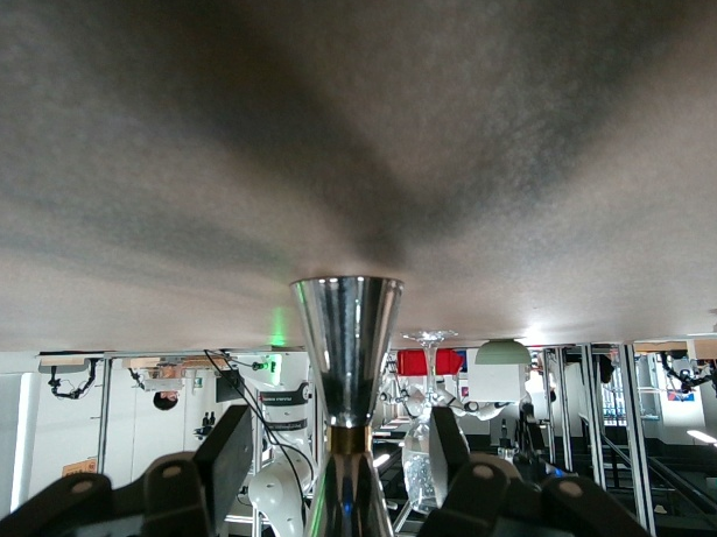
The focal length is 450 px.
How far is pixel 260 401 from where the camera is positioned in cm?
118.3

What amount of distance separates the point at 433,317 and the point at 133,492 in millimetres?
228

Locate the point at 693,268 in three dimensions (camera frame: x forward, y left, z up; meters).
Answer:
(0.147, -0.112, 0.000)

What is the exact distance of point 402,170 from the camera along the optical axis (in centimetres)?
6.4

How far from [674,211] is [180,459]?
0.416 ft

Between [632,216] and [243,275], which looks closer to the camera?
[632,216]

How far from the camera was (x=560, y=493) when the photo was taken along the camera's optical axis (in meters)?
0.10

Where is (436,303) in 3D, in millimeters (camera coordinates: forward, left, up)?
(229, -40, -18)

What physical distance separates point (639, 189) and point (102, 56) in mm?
76

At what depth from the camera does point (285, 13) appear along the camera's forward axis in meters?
0.04

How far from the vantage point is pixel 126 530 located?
104 millimetres

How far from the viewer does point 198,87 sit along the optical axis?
0.04 metres

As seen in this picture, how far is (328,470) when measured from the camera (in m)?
0.15

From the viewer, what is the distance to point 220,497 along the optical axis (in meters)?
0.12

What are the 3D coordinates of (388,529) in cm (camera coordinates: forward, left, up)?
(14.1, -1.0, -8.3)

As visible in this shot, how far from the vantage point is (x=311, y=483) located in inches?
45.33

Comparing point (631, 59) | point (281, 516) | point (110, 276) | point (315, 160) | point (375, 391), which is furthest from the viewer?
point (281, 516)

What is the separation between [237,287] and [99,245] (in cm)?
6.4

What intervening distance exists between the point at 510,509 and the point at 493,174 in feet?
0.27

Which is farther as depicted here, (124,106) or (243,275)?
(243,275)

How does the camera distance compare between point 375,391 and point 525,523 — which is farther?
point 375,391

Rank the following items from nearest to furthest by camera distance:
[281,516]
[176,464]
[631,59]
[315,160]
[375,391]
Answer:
1. [631,59]
2. [315,160]
3. [176,464]
4. [375,391]
5. [281,516]

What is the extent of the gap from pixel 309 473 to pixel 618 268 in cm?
115.7
